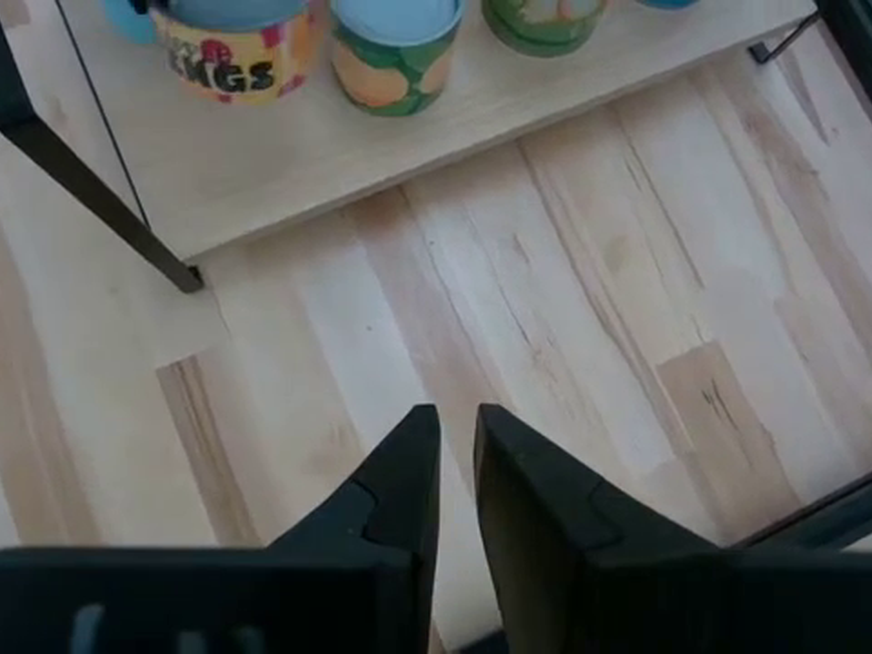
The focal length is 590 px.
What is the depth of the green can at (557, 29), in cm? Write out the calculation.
Physical size ≈ 5.3 cm
Endpoints: (493, 29), (593, 29)
Size in pixels = 593 - 493 = 100 px
Depth = focal length · physical size / size in pixels = 590 · 5.3 / 100 = 31.3 cm
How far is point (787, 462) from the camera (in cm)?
33.7
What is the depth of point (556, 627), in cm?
6.6
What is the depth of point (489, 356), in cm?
33.5
